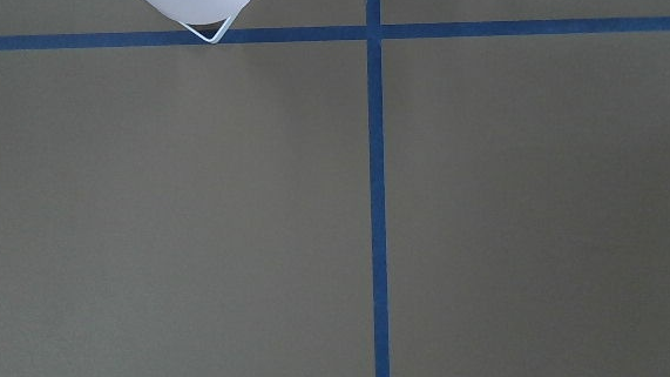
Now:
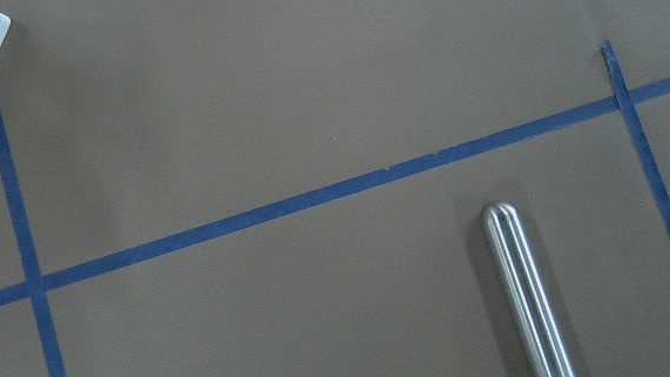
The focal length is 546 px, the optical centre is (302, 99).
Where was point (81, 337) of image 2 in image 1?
[403, 86]
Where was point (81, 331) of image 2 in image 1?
[405, 81]
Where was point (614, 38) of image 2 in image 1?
out of view
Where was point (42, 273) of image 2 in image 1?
[382, 22]
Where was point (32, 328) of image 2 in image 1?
[362, 67]
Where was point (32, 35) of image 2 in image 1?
out of view
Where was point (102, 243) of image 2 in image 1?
[441, 11]
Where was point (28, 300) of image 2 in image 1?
[364, 42]
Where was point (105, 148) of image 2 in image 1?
out of view
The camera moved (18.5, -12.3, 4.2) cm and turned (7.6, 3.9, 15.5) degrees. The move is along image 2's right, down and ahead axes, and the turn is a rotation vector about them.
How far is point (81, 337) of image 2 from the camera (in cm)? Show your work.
In image 1: (403, 86)
Lens distortion: small
Corrected for the turn = (403, 86) rotated by (-7.6, -3.9, -15.5) degrees = (368, 136)
Shift in x = 368 - 81 = 287 px
Pixels from centre = 368 - 302 = 66 px
Depth = (focal length · move right - pixels from centre · move ahead) / shift = (546 · 18.5 - 66 · 4.2) / 287 = (10101 - 277.2) / 287 = 9823.8 / 287 = 34.2 cm
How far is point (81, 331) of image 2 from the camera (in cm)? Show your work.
In image 1: (405, 81)
Lens distortion: small
Corrected for the turn = (405, 81) rotated by (-7.6, -3.9, -15.5) degrees = (369, 131)
Shift in x = 369 - 81 = 288 px
Pixels from centre = 369 - 302 = 67 px
Depth = (focal length · move right - pixels from centre · move ahead) / shift = (546 · 18.5 - 67 · 4.2) / 288 = (10101 - 281.4) / 288 = 9819.6 / 288 = 34.1 cm
